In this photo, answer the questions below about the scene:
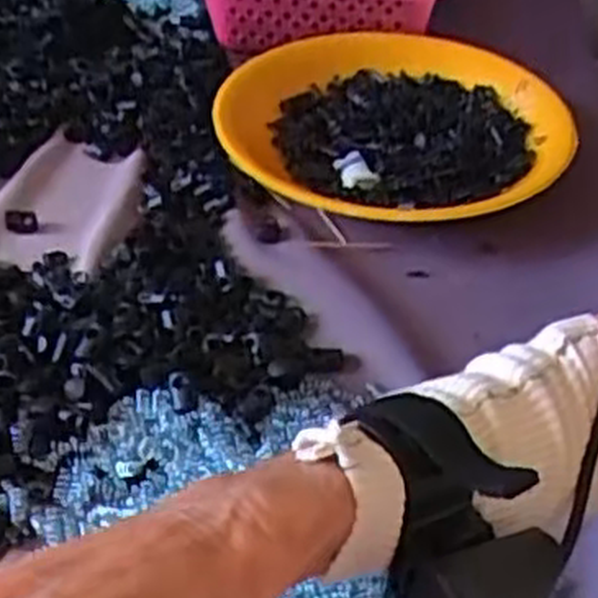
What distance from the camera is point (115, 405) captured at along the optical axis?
1.577ft

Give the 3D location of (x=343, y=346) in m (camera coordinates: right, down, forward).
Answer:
(0.026, 0.028, 0.543)

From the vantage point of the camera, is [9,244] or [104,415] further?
[9,244]

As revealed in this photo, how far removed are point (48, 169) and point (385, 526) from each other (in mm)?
471

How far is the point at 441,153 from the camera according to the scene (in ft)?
2.205

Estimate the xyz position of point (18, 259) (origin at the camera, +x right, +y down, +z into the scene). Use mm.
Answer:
(-177, -23, 612)

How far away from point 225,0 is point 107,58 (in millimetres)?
105

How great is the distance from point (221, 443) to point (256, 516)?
0.208m

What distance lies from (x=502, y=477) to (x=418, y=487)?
0.028 m

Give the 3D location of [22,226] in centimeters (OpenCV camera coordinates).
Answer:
(-17.8, -4.4, 62.7)

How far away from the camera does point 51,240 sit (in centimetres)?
62.6

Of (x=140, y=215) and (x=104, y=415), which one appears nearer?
(x=104, y=415)

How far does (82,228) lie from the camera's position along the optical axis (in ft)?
2.075

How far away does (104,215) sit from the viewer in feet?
2.094

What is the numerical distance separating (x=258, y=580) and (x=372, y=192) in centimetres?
42.5

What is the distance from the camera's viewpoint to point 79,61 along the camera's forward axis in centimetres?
75.0

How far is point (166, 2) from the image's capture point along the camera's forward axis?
863 mm

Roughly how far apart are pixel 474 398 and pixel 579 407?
0.051m

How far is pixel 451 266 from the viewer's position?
0.607 meters

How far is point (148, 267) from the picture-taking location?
584 millimetres
